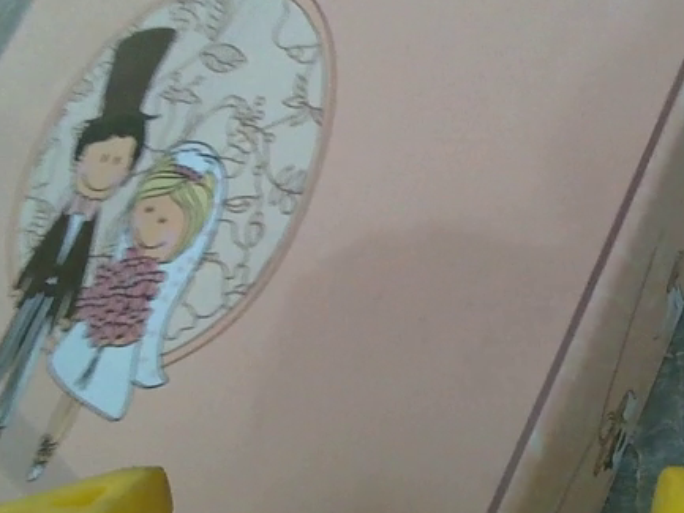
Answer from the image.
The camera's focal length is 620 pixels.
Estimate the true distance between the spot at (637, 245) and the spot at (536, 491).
45 millimetres

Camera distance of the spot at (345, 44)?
147 millimetres

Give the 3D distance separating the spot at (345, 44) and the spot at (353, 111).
19 millimetres

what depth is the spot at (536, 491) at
98 millimetres

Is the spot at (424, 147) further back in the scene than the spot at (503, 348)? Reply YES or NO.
YES

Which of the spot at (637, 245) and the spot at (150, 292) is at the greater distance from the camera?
The spot at (150, 292)

